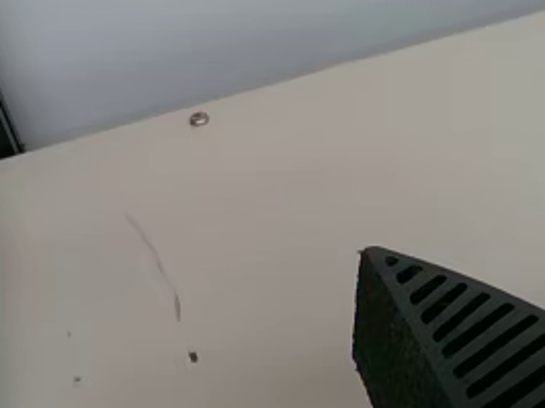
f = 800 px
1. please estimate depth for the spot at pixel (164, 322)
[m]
I'd say 0.403 metres.
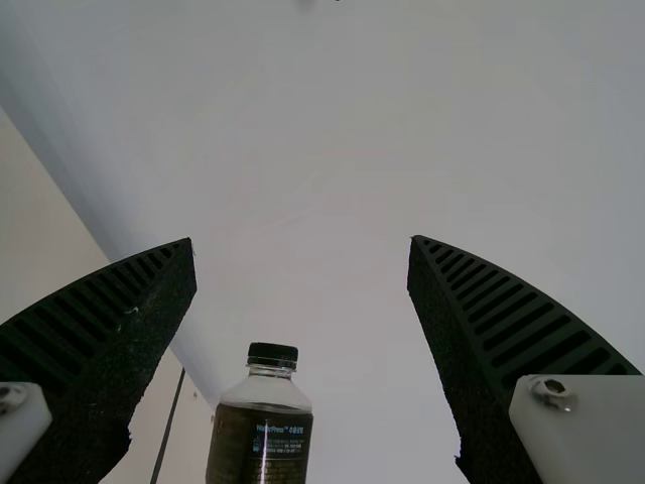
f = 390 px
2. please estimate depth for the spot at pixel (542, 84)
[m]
I'd say 0.414 metres.
